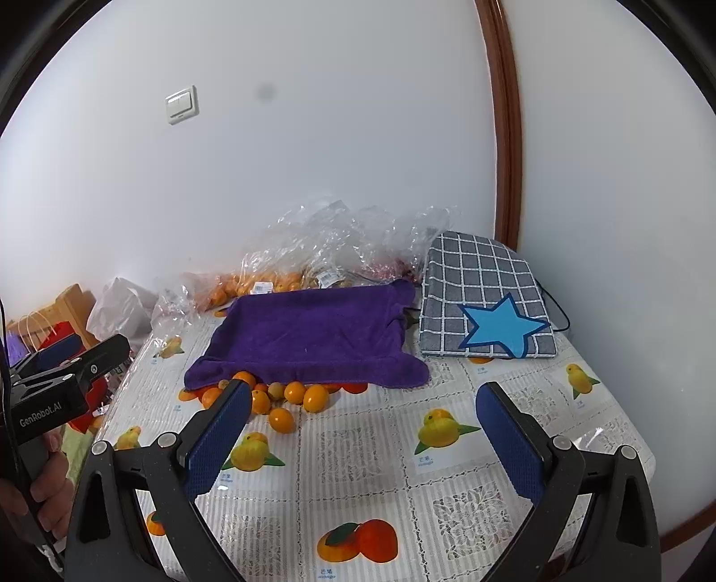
Q1. What distance is the spot at [453, 117] from the camera at?
A1. 544 mm from the camera.

Q2. Work out how far the spot at [299, 85] is from the spot at [266, 440].
A2. About 700 mm apart.

Q3. Verify: the spot at [185, 143] has smaller depth from the camera than the spot at [266, 440]. True or false?
A3. False

Q4. Tell me: the spot at [299, 85] or the spot at [488, 513], which is nearer the camera?
A4. The spot at [488, 513] is closer to the camera.

Q5. How far does the camera sit from the spot at [404, 284]?
A5. Maybe 544 mm.

Q6. Work out how far the spot at [398, 413] is from the camera's viewpoint.
A6. It's about 344 mm away.

